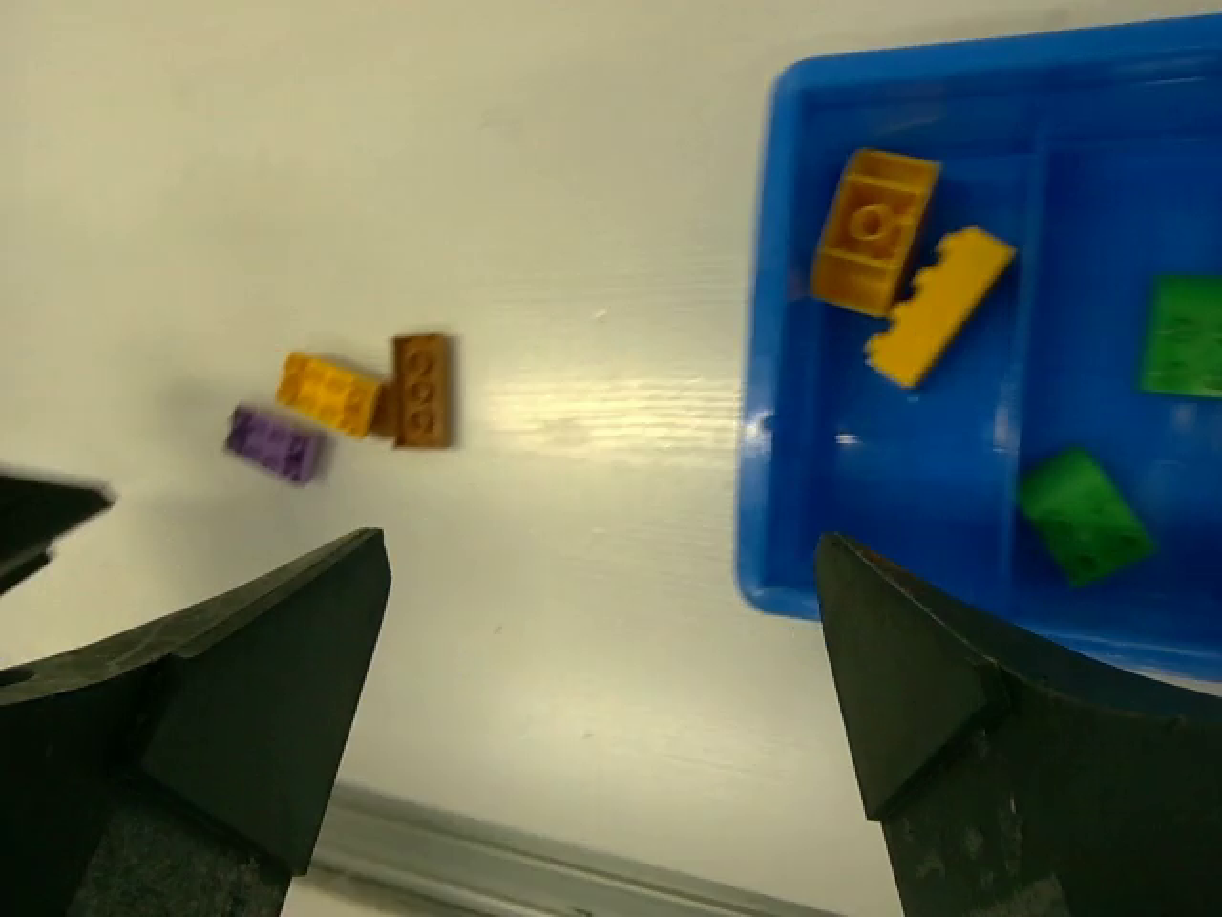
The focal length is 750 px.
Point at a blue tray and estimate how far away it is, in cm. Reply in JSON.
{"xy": [1075, 142], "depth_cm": 29.0}
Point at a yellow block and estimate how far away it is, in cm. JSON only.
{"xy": [329, 392], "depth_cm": 41.2}
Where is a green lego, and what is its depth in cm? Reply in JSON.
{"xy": [1072, 501], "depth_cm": 28.7}
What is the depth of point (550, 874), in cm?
40.1
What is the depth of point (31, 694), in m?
0.069
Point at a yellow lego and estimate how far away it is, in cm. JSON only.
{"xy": [884, 190], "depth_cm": 28.8}
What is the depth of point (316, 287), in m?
0.450
